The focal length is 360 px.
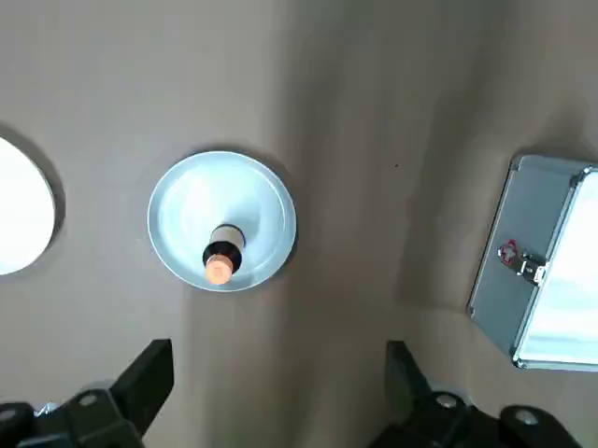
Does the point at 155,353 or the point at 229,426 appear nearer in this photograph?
the point at 155,353

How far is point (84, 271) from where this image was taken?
47.9 centimetres

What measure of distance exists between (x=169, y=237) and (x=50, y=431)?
39.2 centimetres

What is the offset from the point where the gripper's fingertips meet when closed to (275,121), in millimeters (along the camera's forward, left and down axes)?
(286, 23, -182)

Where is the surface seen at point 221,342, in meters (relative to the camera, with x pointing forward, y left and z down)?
(0.531, 0.115, 0.166)

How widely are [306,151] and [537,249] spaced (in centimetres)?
29.5

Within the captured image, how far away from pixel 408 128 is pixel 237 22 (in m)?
0.239

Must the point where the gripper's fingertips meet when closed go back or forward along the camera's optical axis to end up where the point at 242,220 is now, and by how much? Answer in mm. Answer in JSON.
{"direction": "forward", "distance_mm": 317}

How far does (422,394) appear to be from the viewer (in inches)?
4.06

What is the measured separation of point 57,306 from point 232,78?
0.385 metres

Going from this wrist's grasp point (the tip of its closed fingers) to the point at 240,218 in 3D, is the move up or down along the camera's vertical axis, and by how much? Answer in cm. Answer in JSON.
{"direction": "up", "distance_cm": 6.4}

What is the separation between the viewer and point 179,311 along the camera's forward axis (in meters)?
0.510

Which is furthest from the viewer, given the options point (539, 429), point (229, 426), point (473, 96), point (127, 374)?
point (229, 426)

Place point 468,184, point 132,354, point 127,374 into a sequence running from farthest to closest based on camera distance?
point 132,354 → point 468,184 → point 127,374

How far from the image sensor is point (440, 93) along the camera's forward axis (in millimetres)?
449

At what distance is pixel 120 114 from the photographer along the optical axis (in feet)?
1.389

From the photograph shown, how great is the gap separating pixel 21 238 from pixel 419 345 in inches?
22.55

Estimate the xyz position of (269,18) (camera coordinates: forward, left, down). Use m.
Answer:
(0.406, 0.035, -0.239)

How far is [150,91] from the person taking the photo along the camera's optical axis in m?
0.419

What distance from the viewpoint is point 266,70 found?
423 mm

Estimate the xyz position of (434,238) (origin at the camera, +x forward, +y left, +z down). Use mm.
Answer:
(509, -188, 13)

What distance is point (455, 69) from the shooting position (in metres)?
0.441

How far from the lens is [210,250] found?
40.8 cm

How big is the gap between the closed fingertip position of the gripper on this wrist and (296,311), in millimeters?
376

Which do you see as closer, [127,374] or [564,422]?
[127,374]

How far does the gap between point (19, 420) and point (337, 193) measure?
416 mm

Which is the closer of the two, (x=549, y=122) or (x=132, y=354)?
(x=549, y=122)
